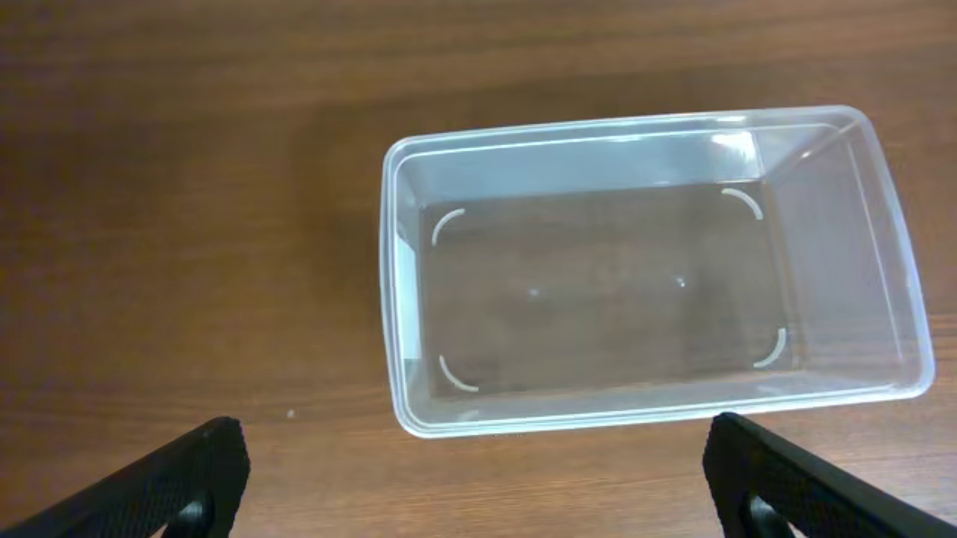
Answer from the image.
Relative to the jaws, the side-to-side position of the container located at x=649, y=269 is 13.7 centimeters to the right.
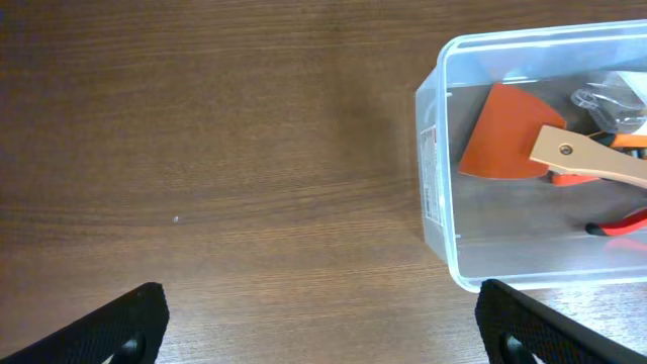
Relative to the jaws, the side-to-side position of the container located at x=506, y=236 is 18.6 centimeters to the right.
